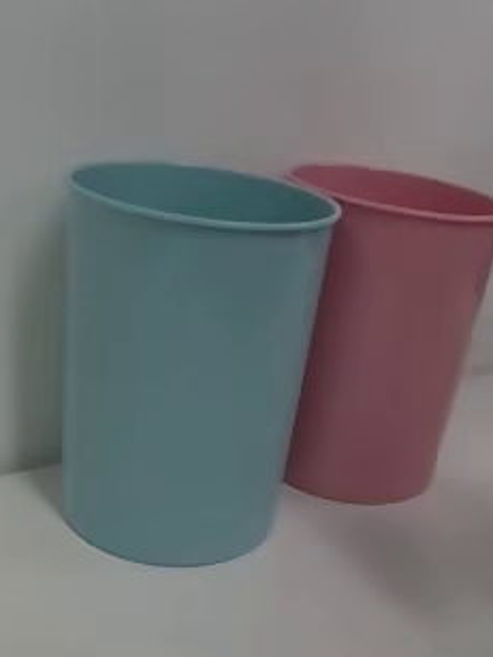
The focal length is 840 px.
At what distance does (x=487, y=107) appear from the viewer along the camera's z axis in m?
0.75

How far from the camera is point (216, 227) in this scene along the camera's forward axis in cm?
43.0

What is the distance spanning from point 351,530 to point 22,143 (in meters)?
0.33

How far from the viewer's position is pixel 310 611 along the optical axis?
472 millimetres

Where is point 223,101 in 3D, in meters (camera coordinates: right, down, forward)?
(-0.016, -0.155, 0.598)

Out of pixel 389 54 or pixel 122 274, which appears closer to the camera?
pixel 122 274

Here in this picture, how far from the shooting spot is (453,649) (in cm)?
44.9

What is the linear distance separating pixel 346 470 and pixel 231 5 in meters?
0.33

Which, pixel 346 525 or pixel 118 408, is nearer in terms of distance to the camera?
pixel 118 408

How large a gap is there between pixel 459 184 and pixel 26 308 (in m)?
0.35

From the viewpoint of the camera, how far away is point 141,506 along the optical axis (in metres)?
0.49

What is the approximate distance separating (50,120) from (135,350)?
169mm

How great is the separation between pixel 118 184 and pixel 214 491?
210mm

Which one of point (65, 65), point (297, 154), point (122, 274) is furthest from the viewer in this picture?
point (297, 154)

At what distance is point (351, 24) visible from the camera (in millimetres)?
645

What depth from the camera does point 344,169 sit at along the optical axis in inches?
26.33

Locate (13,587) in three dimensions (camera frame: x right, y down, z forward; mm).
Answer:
(-129, 144, 455)

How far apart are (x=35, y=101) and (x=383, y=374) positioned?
28.0 centimetres

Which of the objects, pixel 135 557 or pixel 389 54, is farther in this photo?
pixel 389 54

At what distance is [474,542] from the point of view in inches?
22.31

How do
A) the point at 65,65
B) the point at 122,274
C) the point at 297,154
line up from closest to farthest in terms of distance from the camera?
the point at 122,274 → the point at 65,65 → the point at 297,154

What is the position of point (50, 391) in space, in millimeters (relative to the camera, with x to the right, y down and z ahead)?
(-137, 45, 588)

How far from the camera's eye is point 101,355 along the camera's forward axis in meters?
0.47
